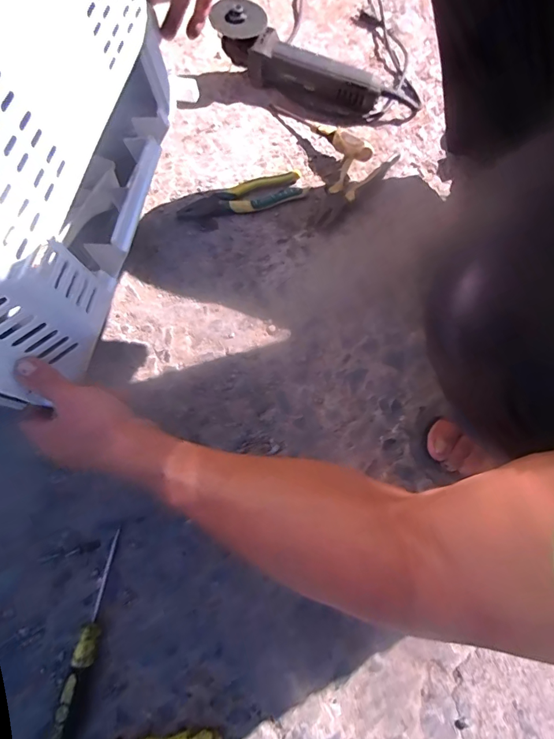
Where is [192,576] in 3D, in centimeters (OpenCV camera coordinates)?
(-8.8, 22.1, 44.7)

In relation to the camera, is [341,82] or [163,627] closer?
[163,627]

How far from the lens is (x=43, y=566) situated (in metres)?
0.461

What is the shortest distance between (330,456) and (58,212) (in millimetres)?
377

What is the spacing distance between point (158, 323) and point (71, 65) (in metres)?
0.286

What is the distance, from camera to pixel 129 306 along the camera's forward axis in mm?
546

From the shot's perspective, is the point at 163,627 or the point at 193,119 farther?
the point at 193,119

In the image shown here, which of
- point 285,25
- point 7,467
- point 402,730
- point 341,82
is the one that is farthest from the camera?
point 285,25

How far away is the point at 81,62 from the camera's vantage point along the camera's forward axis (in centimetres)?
33.8

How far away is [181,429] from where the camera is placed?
0.497 m

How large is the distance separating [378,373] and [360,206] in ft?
0.878

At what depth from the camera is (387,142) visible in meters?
0.633

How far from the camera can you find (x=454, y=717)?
0.409 metres

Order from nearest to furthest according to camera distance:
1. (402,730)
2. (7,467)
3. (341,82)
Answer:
(402,730)
(7,467)
(341,82)

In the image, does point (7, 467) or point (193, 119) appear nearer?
point (7, 467)

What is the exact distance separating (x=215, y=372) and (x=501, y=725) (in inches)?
18.81

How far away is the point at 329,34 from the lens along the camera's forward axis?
2.310ft

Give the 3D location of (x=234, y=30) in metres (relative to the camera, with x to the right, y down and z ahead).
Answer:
(-0.065, -0.538, 0.584)

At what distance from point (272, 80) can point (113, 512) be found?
0.694m

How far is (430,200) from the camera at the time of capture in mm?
593

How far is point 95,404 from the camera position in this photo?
0.354 metres

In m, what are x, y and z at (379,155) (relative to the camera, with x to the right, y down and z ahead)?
(0.175, -0.364, 0.624)

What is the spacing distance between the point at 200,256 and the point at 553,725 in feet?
2.224
